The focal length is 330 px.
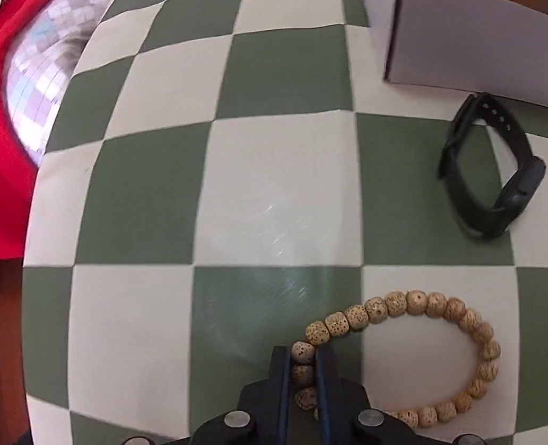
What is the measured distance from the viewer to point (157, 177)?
0.157 meters

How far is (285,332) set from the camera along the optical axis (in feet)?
0.403

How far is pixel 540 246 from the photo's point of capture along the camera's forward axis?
117mm

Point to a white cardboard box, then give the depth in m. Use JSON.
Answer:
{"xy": [505, 54], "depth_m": 0.118}

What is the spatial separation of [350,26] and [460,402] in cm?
21.6

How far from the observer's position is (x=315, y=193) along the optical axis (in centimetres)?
14.1

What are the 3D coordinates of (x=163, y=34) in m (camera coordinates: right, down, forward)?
(-0.083, -0.142, 0.204)

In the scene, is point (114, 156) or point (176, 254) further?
point (114, 156)

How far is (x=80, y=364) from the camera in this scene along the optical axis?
0.131 m

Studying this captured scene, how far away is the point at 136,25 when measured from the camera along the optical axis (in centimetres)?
21.9

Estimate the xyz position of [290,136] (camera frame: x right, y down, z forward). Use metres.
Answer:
(0.007, -0.042, 0.153)

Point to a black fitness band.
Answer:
(489,181)

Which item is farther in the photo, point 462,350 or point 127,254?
point 127,254

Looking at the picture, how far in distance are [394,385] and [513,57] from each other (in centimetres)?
17.0

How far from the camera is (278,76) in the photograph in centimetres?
16.9

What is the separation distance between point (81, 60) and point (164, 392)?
26.3 centimetres

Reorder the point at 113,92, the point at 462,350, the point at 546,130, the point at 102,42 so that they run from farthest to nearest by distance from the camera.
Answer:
the point at 102,42 → the point at 113,92 → the point at 546,130 → the point at 462,350

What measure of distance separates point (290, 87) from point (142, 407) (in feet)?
0.567

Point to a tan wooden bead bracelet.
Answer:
[452, 308]

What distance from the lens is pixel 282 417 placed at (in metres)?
0.073
